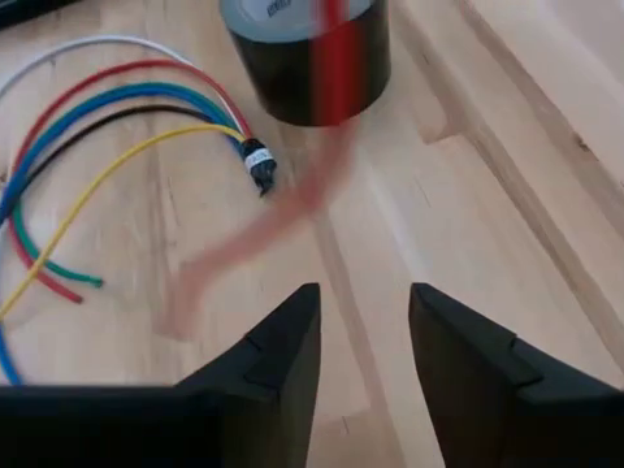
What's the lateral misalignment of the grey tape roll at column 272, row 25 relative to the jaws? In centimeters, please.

Left by 4.4 centimeters.

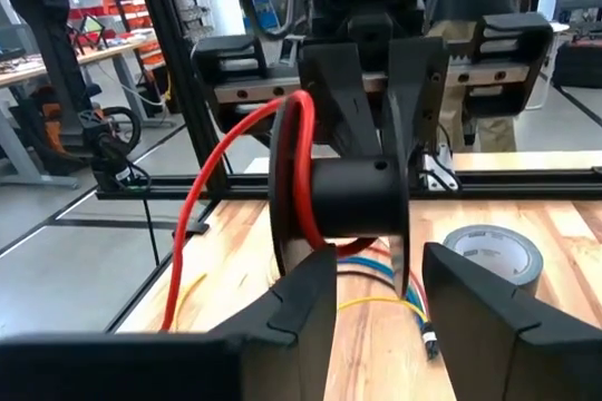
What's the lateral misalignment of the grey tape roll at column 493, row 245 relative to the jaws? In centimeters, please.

Right by 16.6 centimeters.

